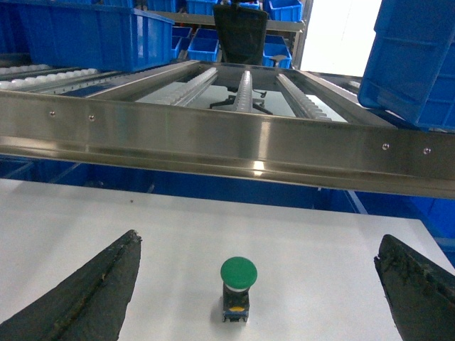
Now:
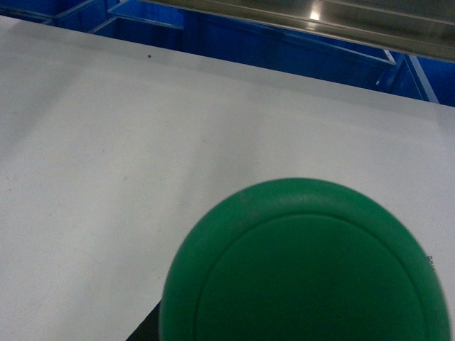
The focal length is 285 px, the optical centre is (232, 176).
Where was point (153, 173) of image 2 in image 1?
[142, 303]
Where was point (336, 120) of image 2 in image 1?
[283, 237]
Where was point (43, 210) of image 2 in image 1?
out of view
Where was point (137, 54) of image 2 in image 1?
[121, 200]
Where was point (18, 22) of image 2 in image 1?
[21, 183]
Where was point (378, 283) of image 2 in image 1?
on the gripper
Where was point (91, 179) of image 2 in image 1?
hidden
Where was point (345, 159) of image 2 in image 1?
[295, 269]
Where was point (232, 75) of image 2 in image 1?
[199, 210]
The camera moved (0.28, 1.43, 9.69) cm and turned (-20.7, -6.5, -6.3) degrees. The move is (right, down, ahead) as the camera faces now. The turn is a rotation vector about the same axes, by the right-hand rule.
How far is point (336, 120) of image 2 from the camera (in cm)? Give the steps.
In image 1: (283, 237)
Lens distortion: small
Corrected for the turn = (283, 237) rotated by (20.7, 6.5, 6.3) degrees = (315, 140)
Disparity in x = 315 - 336 = -21 px
Pixels from centre = 315 - 232 = 83 px
Depth = (focal length * move right - pixels from centre * move ahead) / disparity = (285 * 0.28 - 83 * 9.69) / (-21) = (79.8 - 804.27) / (-21) = -724.47 / (-21) = 34.5 cm
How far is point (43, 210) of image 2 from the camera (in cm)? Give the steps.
In image 1: out of view, so can't triangulate
Estimated depth ≈ 25.3 cm
